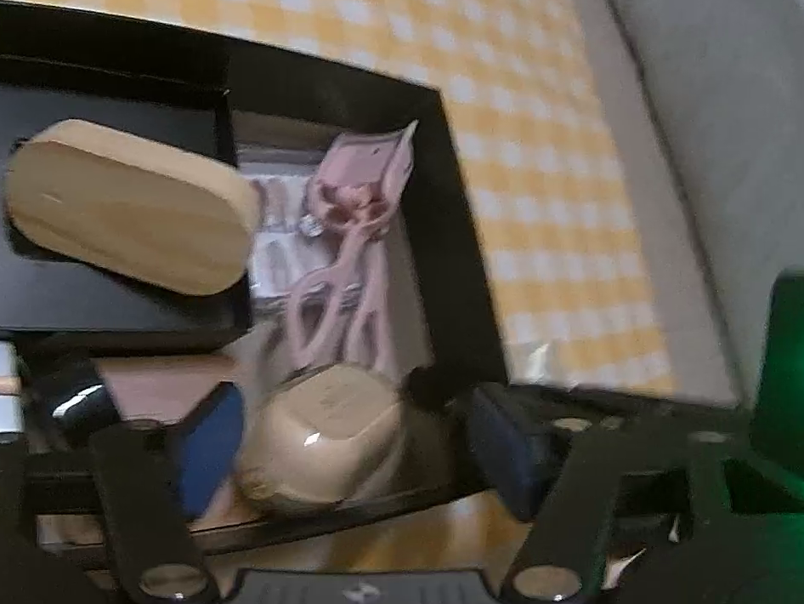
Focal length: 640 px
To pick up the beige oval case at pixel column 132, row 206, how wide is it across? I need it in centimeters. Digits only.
4.4
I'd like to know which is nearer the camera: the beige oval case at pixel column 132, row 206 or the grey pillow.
beige oval case
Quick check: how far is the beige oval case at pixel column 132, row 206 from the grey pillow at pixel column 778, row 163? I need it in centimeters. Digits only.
57.8
